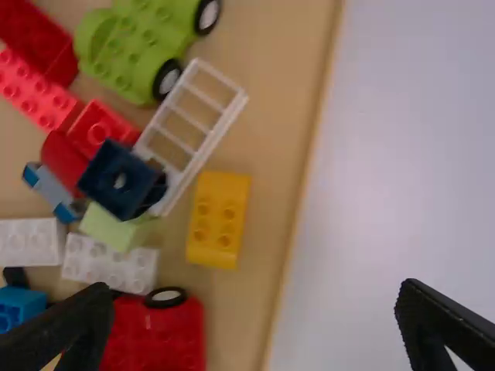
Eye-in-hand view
how far is the yellow block at (220, 221) off the gripper centerline, left or right?
A) 2.1 cm to the left
B) 2.1 cm to the right
=> A)
How far ahead of the fingertips, along the approach axis, is the yellow block at (220, 221)?
A) 8.8 cm
B) 29.2 cm
C) 4.8 cm
D) 16.0 cm
=> A)
